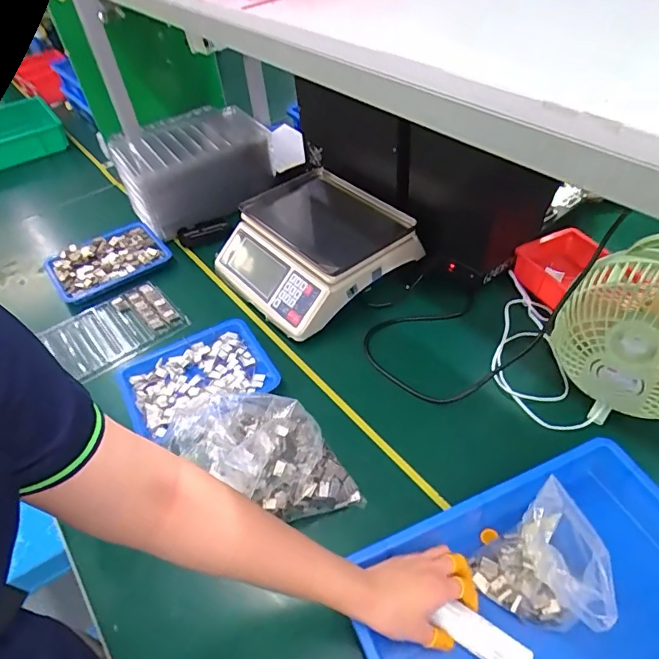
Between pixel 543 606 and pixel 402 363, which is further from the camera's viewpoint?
pixel 402 363

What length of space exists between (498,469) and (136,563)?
1.554 feet

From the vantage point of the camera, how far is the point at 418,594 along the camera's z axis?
471 millimetres

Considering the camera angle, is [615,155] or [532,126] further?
[532,126]

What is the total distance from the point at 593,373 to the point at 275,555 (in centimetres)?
44.5

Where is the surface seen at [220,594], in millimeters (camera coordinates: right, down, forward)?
(-129, 314, 583)

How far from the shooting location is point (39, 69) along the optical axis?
2.087m

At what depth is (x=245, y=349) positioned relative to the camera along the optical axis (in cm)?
82.1

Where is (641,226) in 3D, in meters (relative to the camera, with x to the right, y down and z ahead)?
(0.356, -0.117, 0.563)

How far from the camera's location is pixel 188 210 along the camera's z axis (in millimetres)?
1062

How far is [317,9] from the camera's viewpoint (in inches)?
37.53

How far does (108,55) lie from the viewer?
996 mm

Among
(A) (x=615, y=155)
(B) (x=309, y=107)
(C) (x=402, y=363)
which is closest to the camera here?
(A) (x=615, y=155)

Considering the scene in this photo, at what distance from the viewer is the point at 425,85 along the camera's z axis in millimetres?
402

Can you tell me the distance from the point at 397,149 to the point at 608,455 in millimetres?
562

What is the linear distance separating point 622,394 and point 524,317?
24.9 cm

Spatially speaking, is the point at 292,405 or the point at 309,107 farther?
the point at 309,107

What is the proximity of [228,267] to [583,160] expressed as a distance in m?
0.713

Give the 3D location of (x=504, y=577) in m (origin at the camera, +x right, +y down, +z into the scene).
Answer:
(0.188, 0.266, 0.529)

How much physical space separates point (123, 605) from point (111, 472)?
312mm

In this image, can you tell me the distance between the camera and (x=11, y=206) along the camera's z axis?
1457mm

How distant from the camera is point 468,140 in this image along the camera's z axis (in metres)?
0.400

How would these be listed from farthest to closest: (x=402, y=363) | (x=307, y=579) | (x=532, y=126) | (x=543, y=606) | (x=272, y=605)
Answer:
1. (x=402, y=363)
2. (x=272, y=605)
3. (x=543, y=606)
4. (x=307, y=579)
5. (x=532, y=126)
